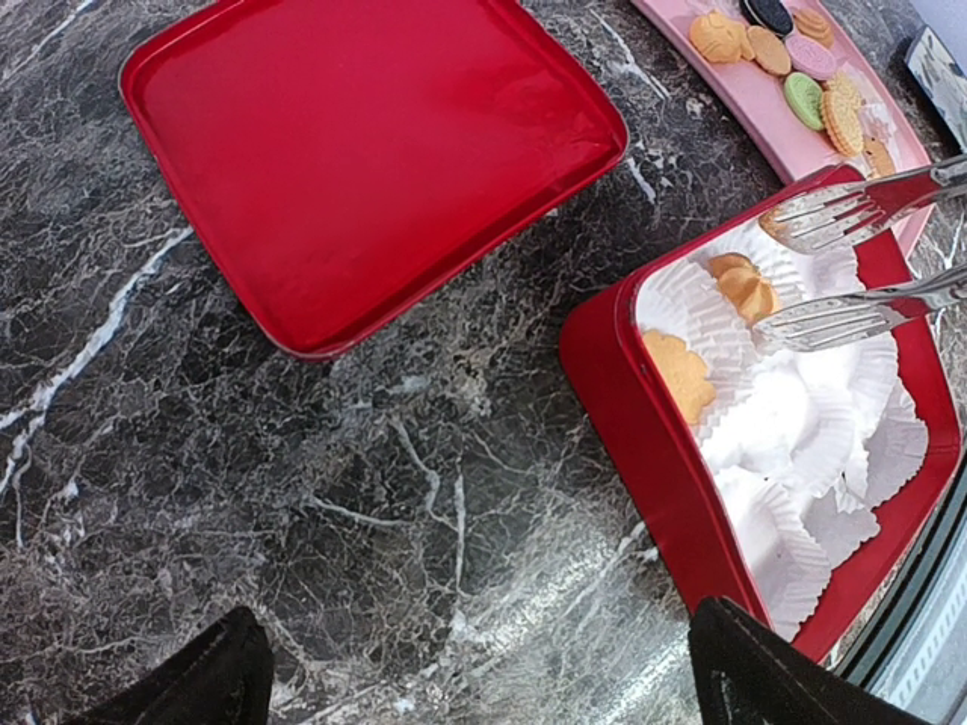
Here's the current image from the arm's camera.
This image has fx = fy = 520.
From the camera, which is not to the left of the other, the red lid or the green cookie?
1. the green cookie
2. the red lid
1
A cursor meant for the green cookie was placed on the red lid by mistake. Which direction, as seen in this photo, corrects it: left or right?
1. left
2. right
2
